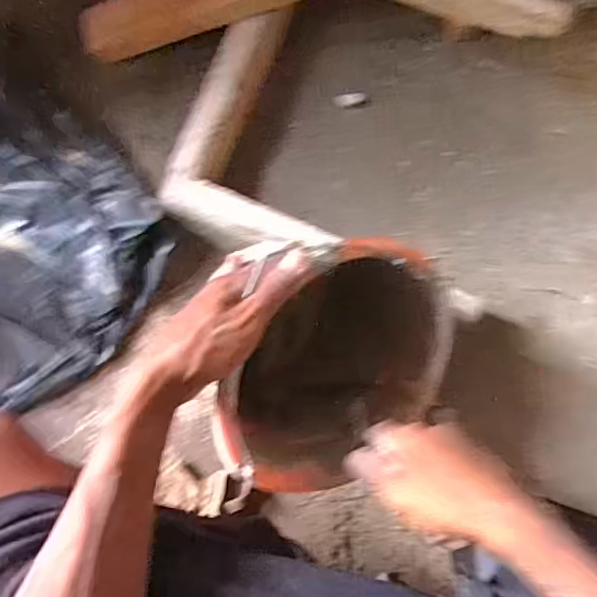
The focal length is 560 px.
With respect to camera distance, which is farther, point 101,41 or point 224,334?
point 101,41

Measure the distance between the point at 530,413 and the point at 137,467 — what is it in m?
0.547

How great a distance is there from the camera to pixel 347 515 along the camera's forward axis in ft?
2.112

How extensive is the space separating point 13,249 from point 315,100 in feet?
1.316

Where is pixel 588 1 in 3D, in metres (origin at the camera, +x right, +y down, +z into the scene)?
(0.357, -0.365, 0.683)

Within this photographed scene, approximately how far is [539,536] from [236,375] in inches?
9.19

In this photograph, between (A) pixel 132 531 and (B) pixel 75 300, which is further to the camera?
(B) pixel 75 300

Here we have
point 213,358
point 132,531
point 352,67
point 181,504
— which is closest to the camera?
point 132,531

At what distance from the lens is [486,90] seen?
2.376ft

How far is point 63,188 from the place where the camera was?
0.660 m

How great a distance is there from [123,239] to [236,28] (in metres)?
0.270

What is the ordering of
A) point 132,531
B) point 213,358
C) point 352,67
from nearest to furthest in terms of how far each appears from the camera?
point 132,531, point 213,358, point 352,67

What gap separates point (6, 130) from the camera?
2.157 ft

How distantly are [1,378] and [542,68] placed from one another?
2.494 feet

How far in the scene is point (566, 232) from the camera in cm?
71.6

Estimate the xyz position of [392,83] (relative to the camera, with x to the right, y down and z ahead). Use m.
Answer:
(0.117, -0.266, 0.689)

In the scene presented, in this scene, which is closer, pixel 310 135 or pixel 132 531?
pixel 132 531

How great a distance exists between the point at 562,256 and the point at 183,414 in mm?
510

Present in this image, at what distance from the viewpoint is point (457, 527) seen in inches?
14.49

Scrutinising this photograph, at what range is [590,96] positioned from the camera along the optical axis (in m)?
0.709

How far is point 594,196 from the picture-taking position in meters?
0.719

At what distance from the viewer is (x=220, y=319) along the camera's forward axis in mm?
384

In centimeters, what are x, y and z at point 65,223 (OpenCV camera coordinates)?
(-27.3, -8.8, 65.5)
